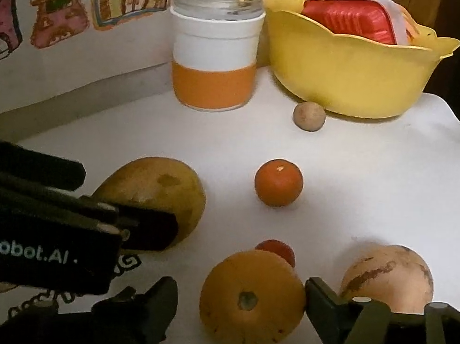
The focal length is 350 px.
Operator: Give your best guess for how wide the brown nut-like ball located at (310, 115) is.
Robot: ~2.9 cm.
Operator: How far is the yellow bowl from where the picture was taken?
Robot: ~27.6 cm.
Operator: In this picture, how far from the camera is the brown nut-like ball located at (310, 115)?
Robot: ~29.9 cm.
